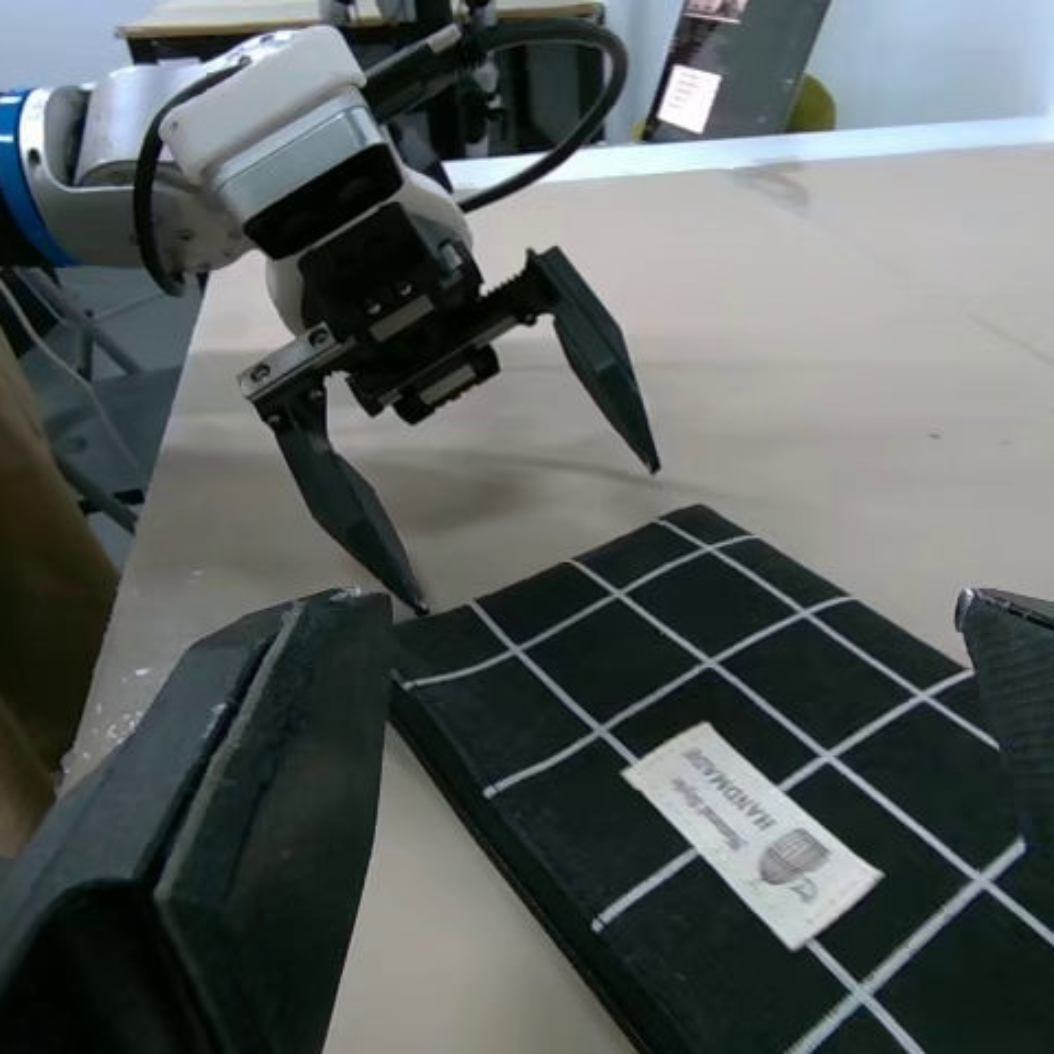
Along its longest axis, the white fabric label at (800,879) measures 5.3 centimeters.
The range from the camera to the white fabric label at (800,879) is 17.0 centimeters.
